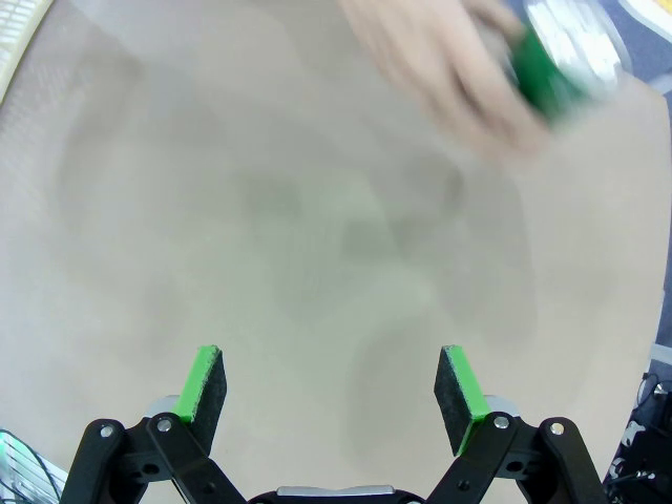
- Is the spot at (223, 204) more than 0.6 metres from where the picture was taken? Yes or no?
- No
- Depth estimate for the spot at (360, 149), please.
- It's about 0.309 metres away.
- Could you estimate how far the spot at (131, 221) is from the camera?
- Depth: 0.315 metres.
